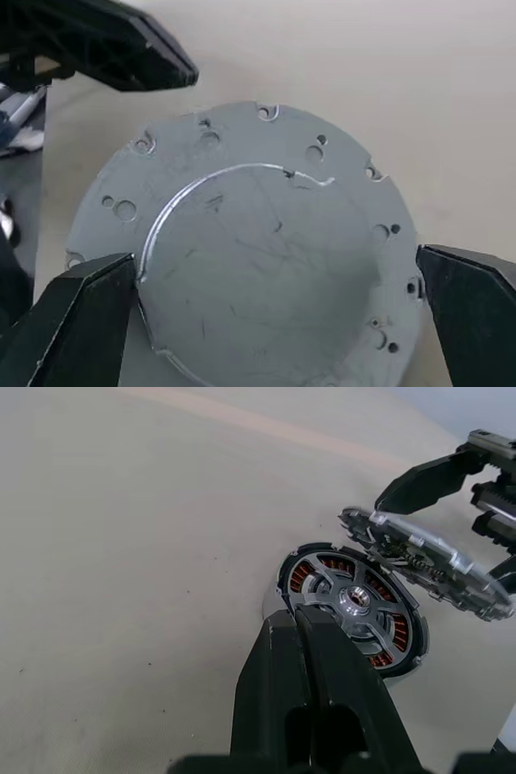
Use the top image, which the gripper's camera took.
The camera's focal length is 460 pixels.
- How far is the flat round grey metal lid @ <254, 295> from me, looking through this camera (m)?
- 0.103 m.
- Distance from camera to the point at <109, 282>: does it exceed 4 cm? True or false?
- True.
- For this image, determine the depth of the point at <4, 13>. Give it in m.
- 0.168 m.
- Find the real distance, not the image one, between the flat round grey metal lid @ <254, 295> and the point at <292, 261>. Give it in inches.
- 0.5 in.
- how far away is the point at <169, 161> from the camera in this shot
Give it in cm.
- 10.7 cm.
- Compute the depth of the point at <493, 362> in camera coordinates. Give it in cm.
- 7.5 cm.
